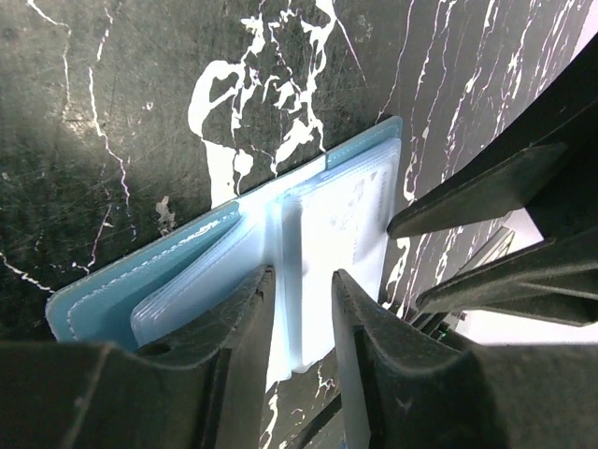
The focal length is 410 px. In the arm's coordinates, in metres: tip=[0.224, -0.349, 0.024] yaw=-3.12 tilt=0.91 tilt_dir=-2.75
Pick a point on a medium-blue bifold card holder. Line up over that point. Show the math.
Medium-blue bifold card holder: at (304, 224)
Where the gripper would land: (285, 268)
Offset right in the image ≈ 0.006 m
Offset up in the image ≈ 0.017 m
Image right, in the arm's axes = (cos(yaw), sin(yaw)) = (cos(-3.12), sin(-3.12)) = (-1.000, -0.022)
Image up, in the arm's axes = (-sin(yaw), cos(yaw)) = (0.022, -1.000)
Move = offset right · image right + offset up · image up = 0.006 · (-1.000, -0.022) + 0.017 · (0.022, -1.000) = (-0.006, -0.017) m
Target = tip + move = (0.224, -0.349) + (-0.006, -0.017) = (0.218, -0.366) m
Length of the move = √((-0.006)² + (-0.017)²) = 0.018 m
Lined up to begin with (within 0.02 m)? 0.018 < 0.02, so yes
